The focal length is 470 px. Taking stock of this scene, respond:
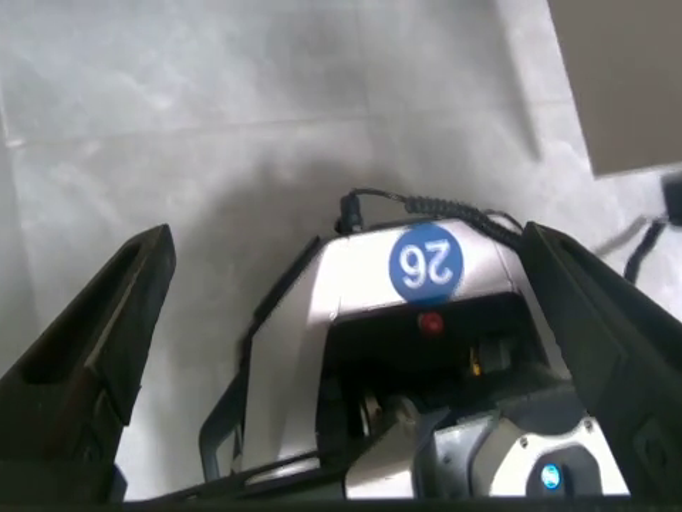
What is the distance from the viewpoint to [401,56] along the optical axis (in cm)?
78.0

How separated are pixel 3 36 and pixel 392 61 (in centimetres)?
57.7

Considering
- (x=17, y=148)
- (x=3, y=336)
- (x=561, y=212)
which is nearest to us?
(x=3, y=336)

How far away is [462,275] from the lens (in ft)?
1.836

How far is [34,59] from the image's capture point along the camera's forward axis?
24.49 inches

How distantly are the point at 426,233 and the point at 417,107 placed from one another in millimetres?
342

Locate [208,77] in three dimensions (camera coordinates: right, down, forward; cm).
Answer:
(-20.3, -27.2, 69.4)

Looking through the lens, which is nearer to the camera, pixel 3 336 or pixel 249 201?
pixel 3 336

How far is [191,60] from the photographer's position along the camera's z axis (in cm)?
68.4

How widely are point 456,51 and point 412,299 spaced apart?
0.497 m

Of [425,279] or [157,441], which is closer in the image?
[425,279]

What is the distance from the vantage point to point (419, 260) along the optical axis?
0.540m

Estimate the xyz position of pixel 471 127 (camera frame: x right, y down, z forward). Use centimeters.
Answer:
(22.7, -22.6, 82.6)

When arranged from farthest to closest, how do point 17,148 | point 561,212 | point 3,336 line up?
point 561,212 > point 17,148 > point 3,336

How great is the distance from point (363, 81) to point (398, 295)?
406 millimetres

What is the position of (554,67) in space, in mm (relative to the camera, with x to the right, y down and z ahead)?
(392, -347, 870)

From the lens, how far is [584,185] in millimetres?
899

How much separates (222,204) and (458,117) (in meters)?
0.433

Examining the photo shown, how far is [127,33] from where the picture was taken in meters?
0.655

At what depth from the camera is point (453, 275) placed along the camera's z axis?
21.88 inches

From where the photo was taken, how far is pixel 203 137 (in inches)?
27.39

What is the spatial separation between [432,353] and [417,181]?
0.355 metres

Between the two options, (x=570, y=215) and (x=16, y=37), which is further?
(x=570, y=215)
